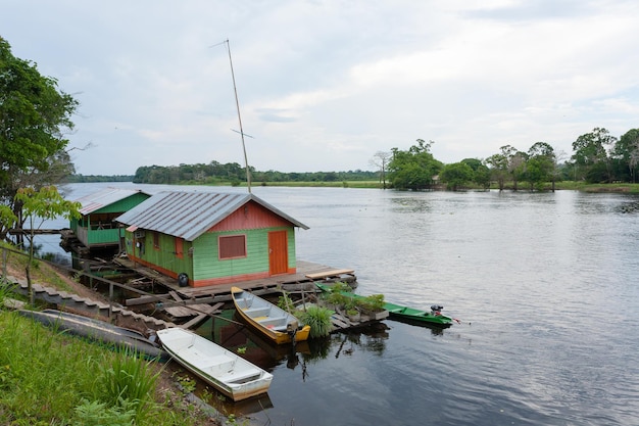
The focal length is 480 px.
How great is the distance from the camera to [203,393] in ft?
40.6

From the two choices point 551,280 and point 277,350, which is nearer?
point 277,350

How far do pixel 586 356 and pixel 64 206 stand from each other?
16940mm

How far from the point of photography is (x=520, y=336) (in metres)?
18.5

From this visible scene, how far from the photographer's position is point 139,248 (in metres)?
27.8

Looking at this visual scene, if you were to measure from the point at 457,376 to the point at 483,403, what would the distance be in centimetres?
174

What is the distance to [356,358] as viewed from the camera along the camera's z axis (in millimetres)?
16297

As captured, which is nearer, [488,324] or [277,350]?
[277,350]

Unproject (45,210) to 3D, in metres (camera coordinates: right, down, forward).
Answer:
(-6.34, -0.05, 11.05)

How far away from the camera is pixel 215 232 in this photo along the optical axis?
21781 millimetres

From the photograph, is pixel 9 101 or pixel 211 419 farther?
pixel 9 101

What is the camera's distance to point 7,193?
39.3 metres

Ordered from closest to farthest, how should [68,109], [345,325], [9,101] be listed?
[345,325] < [9,101] < [68,109]

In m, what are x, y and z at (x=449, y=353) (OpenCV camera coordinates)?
(4.57, 4.95, 16.77)

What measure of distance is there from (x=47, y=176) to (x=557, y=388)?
40.7 meters

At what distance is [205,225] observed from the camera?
20859mm

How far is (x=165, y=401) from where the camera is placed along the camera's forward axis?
336 inches

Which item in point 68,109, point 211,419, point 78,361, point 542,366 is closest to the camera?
point 78,361

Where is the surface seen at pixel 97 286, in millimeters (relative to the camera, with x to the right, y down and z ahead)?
(-11748, 3889, 25266)

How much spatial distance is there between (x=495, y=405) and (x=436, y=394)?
159cm

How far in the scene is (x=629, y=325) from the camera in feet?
64.6

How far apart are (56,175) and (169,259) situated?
2455cm

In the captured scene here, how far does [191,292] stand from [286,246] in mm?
5450
